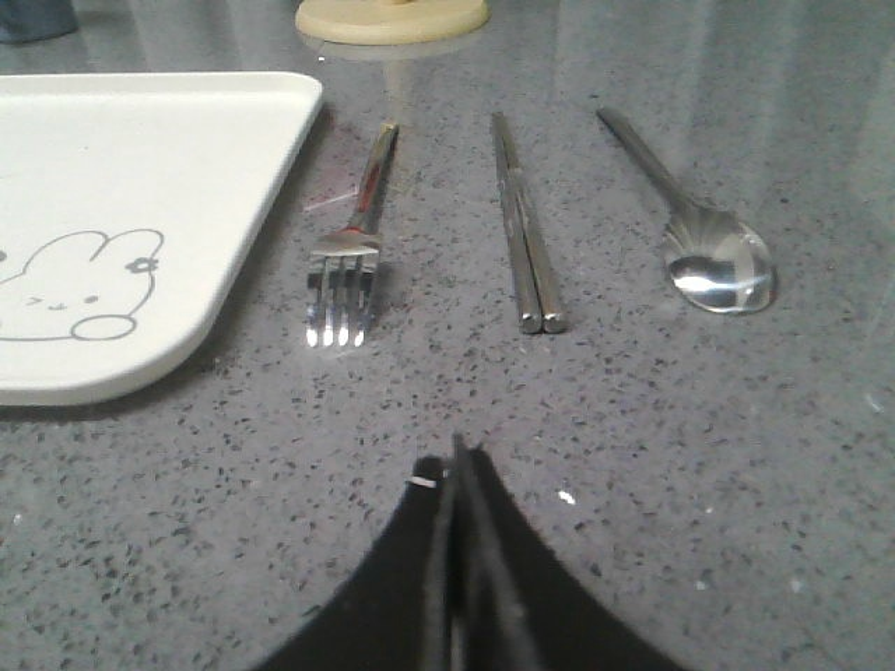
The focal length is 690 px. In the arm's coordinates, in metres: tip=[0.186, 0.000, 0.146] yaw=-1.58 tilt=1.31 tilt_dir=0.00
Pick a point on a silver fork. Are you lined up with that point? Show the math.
Silver fork: at (351, 252)
Where the gripper would land, going straight down: (473, 636)
Offset right in the image: about -0.035 m
Offset up in the image: about 0.126 m
Image right, in the arm's axes = (cos(yaw), sin(yaw)) = (cos(-1.58), sin(-1.58)) = (-0.009, -1.000)
Image up, in the arm's axes = (-sin(yaw), cos(yaw)) = (1.000, -0.009)
Move = offset right * image right + offset up * image up = -0.035 * (-0.009, -1.000) + 0.126 * (1.000, -0.009) = (0.126, 0.034) m
Target = tip + move = (0.186, 0.000) + (0.126, 0.034) = (0.312, 0.034) m
Distance to move = sqrt(0.126^2 + 0.034^2) = 0.131 m
Lined up (within 0.02 m)? 0.131 >= 0.02, so no
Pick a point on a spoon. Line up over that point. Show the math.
Spoon: at (699, 225)
Where the gripper would land, going straight down: (473, 636)
Offset right in the image: about 0.090 m
Offset up in the image: about 0.151 m
Image right, in the arm's axes = (cos(yaw), sin(yaw)) = (cos(-1.58), sin(-1.58)) = (-0.009, -1.000)
Image up, in the arm's axes = (-sin(yaw), cos(yaw)) = (1.000, -0.009)
Move = offset right * image right + offset up * image up = 0.090 * (-0.009, -1.000) + 0.151 * (1.000, -0.009) = (0.150, -0.091) m
Target = tip + move = (0.186, 0.000) + (0.150, -0.091) = (0.336, -0.091) m
Distance to move = sqrt(0.150^2 + (-0.091)^2) = 0.175 m
Already lined up (within 0.02 m)? 0.175 >= 0.02, so no
